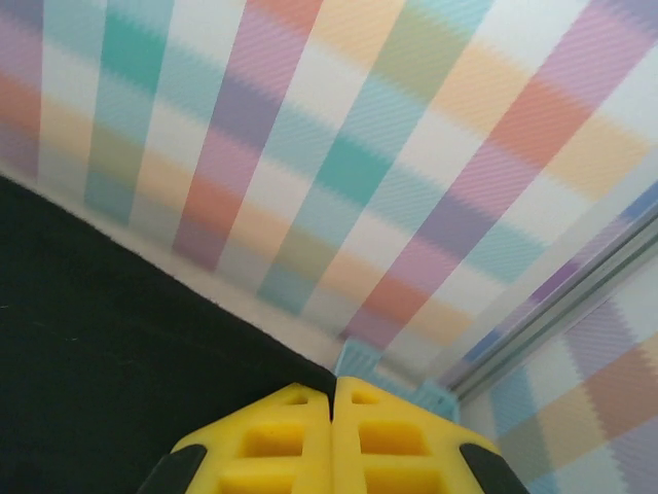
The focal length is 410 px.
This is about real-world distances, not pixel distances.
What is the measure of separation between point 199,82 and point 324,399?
578 mm

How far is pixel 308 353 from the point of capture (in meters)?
0.700

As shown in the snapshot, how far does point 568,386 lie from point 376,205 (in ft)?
1.227

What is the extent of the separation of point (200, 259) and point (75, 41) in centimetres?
37.9

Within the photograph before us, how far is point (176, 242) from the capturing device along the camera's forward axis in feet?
2.382

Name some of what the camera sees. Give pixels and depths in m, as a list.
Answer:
- basket (360, 361): 0.665 m

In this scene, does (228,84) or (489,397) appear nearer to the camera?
(228,84)

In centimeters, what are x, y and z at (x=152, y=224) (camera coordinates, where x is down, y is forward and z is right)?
(-4.2, 71.6, -30.5)

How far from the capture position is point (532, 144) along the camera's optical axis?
52.1cm

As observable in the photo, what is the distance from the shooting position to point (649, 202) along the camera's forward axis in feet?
1.741

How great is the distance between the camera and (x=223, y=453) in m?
0.061

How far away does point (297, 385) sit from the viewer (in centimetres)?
8.4

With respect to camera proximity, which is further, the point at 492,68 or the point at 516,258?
the point at 516,258

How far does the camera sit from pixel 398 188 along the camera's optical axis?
1.938 ft

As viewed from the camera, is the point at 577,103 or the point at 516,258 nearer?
the point at 577,103

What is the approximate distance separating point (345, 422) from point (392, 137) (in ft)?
1.717

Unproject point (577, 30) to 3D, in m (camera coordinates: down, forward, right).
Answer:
(-0.243, 0.445, 0.282)

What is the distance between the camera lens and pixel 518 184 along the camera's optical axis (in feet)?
1.812
